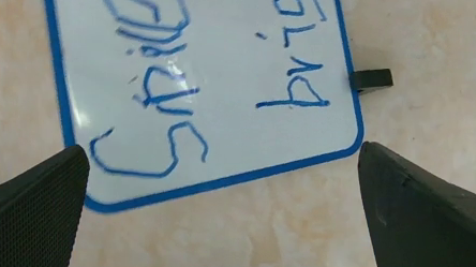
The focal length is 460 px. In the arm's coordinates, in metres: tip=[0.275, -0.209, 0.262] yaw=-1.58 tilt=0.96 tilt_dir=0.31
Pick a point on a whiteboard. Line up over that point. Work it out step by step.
Whiteboard: at (201, 56)
Spot straight below the gripper: (336, 127)
Offset right in the image ≈ -0.070 m
Offset up in the image ≈ 0.046 m
Image right, in the arm's axes = (cos(yaw), sin(yaw)) = (cos(-1.58), sin(-1.58)) = (-0.009, -1.000)
Image up, in the arm's axes = (-sin(yaw), cos(yaw)) = (1.000, -0.009)
Move = offset right × image right + offset up × image up = -0.070 × (-0.009, -1.000) + 0.046 × (1.000, -0.009) = (0.047, 0.070) m
Target = tip + move = (0.275, -0.209) + (0.047, 0.070) = (0.322, -0.139) m
Length of the move = √(0.047² + 0.070²) = 0.084 m
Lined up already (within 0.02 m)? 0.084 ≥ 0.02, so no
